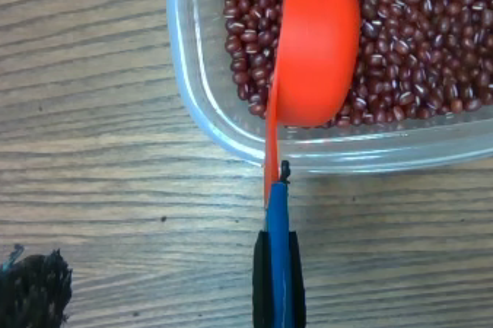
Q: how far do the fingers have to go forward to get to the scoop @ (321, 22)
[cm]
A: About 8.9 centimeters.
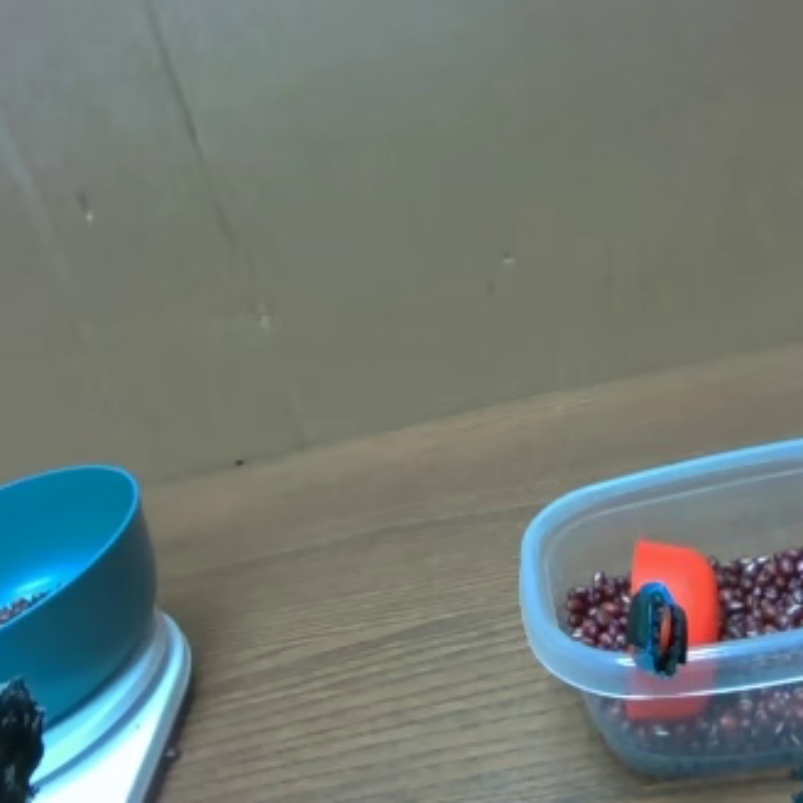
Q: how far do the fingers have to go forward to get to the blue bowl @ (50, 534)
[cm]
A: About 31.5 centimeters.
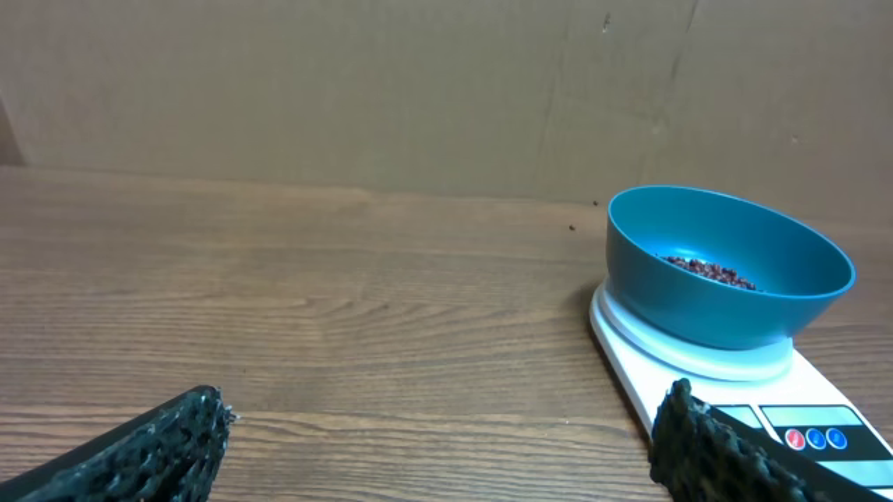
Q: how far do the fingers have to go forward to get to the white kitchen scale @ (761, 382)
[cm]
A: About 17.6 centimeters.
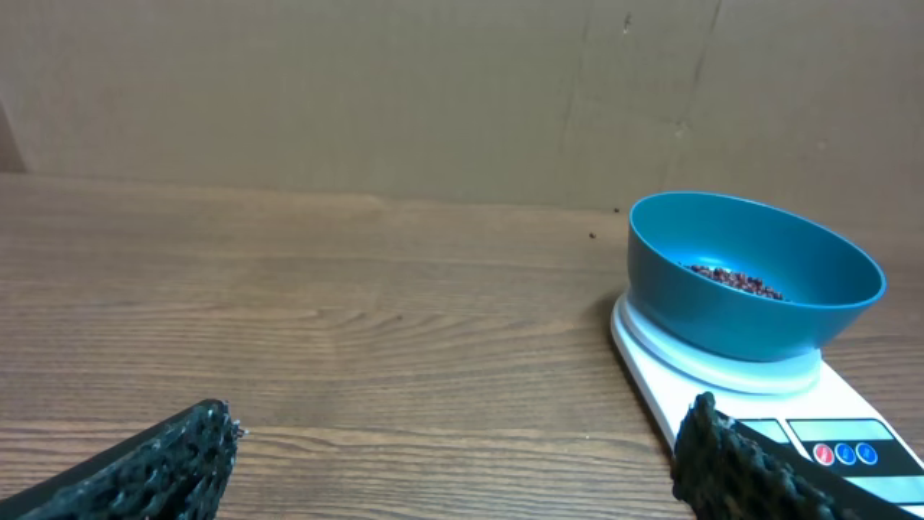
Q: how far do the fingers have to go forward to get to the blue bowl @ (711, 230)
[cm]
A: About 31.8 centimeters.
